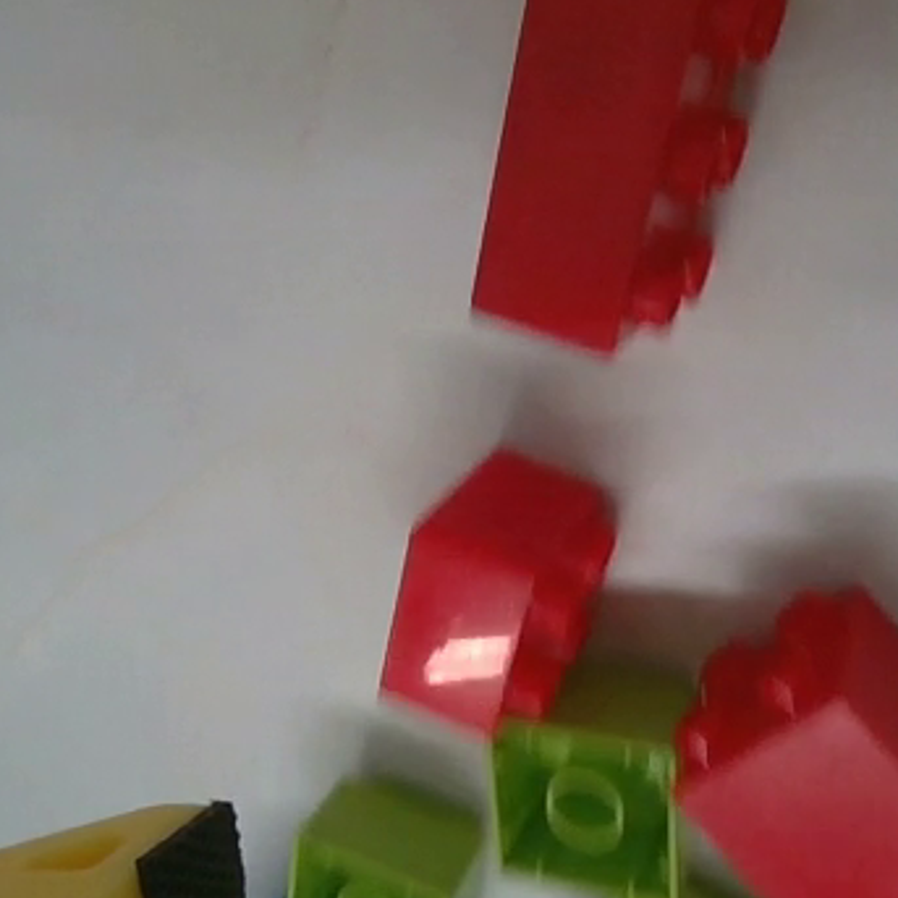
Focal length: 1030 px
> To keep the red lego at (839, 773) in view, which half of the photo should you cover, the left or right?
left
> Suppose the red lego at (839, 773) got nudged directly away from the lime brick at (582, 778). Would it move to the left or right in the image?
right
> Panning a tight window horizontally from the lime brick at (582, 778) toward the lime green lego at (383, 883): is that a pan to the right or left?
left
